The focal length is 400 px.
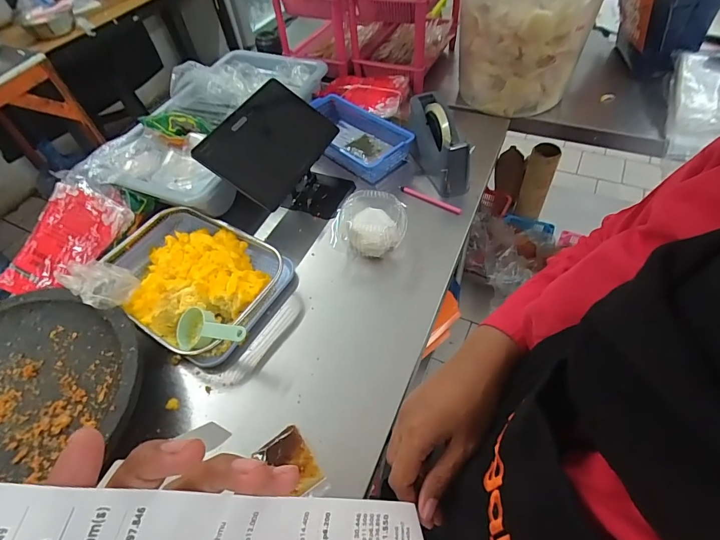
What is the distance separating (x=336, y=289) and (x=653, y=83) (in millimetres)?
900

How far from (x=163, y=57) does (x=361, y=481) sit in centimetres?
250.6

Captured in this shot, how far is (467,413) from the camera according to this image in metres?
0.32

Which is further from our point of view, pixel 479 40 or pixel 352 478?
pixel 479 40

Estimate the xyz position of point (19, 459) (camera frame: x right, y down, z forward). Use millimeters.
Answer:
(-408, 227, 476)

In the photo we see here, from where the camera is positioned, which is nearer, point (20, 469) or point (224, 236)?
point (20, 469)

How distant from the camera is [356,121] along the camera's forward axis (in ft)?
2.88

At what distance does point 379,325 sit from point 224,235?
0.31m

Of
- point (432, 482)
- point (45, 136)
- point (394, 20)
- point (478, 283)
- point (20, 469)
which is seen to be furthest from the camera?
point (45, 136)

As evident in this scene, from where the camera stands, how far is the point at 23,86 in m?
1.29

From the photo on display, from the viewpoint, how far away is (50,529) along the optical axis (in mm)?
127

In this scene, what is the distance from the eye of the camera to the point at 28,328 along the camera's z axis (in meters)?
0.57

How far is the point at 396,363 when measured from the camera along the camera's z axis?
588mm

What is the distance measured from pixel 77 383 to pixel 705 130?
1138 mm

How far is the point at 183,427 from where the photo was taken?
53.0cm

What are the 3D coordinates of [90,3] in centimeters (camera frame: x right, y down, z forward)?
(-110.4, -109.0, 162.5)

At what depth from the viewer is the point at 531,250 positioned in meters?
1.40

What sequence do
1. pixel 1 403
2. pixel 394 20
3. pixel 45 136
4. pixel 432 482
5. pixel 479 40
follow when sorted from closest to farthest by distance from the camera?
1. pixel 432 482
2. pixel 1 403
3. pixel 479 40
4. pixel 394 20
5. pixel 45 136

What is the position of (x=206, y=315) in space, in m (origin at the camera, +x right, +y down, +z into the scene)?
(-0.228, 0.067, 0.589)

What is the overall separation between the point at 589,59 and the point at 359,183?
77.8 cm

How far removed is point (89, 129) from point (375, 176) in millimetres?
1342

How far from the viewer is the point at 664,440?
14.3cm

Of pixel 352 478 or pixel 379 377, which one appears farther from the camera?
pixel 379 377
